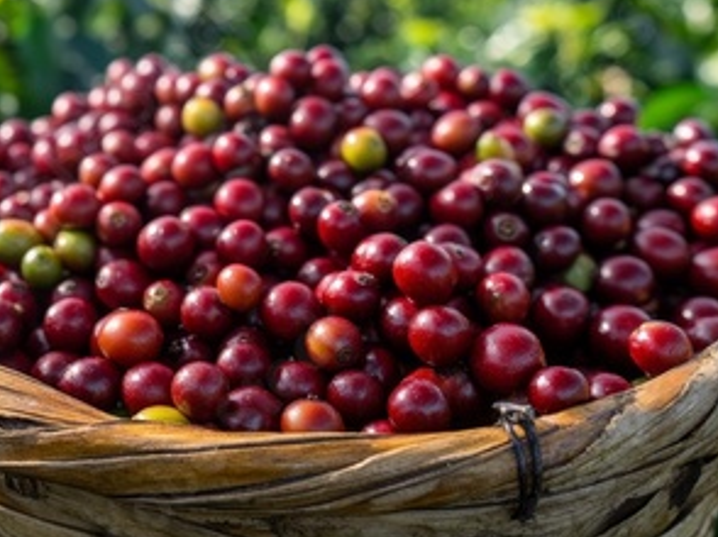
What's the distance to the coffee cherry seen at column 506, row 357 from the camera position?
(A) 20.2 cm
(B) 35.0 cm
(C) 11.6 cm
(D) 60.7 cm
B
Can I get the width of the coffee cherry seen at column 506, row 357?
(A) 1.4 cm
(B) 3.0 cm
A
